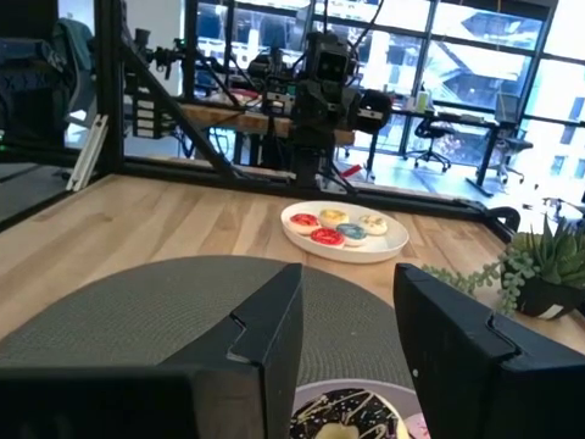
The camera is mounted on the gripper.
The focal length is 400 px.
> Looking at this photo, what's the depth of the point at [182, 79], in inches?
I'd estimate 80.8in.
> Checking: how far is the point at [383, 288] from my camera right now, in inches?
The camera is 18.8in from the point at [383, 288].
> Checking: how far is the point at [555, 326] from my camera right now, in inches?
17.2in.
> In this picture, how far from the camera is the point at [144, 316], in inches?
The depth is 15.0in.
